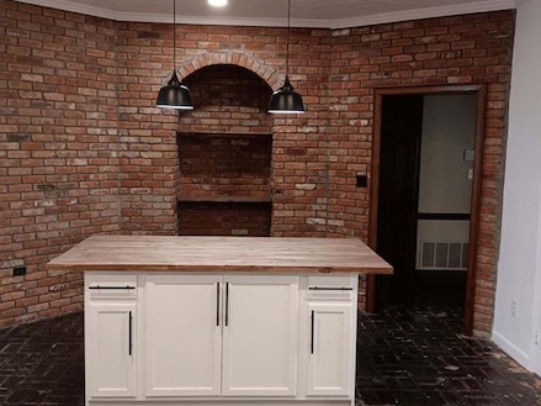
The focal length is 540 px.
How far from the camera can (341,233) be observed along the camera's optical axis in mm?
5385

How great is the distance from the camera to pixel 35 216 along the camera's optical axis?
15.7 feet

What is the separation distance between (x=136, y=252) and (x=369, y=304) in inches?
111

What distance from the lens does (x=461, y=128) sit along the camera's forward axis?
20.5 feet

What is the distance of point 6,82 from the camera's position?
4556 mm

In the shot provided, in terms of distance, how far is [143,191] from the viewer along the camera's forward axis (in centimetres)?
540

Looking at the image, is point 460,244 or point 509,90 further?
point 460,244

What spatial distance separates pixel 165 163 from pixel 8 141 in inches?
56.6

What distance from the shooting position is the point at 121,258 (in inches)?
124

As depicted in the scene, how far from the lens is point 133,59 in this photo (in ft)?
17.2

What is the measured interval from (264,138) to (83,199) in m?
2.03

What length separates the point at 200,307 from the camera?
10.4ft

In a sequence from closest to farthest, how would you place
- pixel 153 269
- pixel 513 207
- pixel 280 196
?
1. pixel 153 269
2. pixel 513 207
3. pixel 280 196

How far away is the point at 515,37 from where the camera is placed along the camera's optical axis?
14.1 feet

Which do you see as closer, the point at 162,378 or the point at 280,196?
the point at 162,378

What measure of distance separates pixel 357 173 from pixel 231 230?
1.59m

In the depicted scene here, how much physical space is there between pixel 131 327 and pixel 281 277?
93cm

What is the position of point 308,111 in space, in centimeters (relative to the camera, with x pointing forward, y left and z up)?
(536, -38, 91)

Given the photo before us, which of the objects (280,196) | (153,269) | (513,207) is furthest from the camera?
(280,196)

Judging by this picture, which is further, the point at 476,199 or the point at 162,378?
the point at 476,199

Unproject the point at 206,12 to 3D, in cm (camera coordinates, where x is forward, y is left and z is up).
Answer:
(510, 61, 179)

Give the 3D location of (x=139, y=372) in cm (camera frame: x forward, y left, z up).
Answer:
(318, 78, -100)

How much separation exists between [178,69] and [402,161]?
8.42ft
